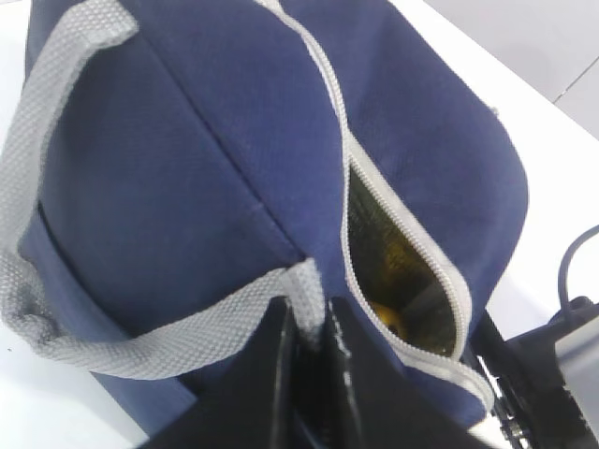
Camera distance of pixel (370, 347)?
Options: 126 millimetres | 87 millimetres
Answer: 87 millimetres
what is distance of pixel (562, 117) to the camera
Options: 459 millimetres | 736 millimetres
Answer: 736 millimetres
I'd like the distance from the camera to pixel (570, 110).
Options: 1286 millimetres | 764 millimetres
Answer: 764 millimetres
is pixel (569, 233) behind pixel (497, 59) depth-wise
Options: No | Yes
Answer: No
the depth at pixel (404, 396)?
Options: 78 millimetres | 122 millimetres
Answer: 78 millimetres
